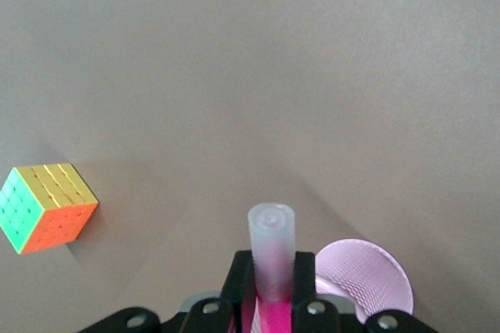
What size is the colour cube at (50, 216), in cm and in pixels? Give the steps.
Real size ≈ 9.1 cm
Endpoints: (19, 167), (68, 243)
Size in pixels = sqrt((68 - 19)^2 + (243 - 167)^2) = 90 px
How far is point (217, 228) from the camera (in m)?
0.367
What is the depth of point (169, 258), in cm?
39.1
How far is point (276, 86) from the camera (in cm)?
34.1
